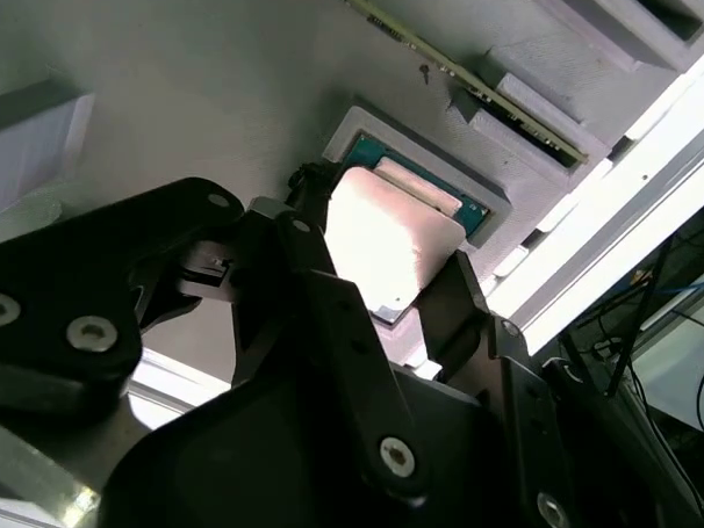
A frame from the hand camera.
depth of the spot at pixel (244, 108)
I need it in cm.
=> approximately 13.8 centimetres
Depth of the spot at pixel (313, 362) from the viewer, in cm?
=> approximately 8.0 centimetres
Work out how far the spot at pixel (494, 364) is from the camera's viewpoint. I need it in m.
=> approximately 0.106 metres
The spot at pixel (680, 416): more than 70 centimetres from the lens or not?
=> yes
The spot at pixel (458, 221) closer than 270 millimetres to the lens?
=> yes
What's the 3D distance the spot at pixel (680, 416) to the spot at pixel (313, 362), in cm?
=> approximately 153.4 centimetres
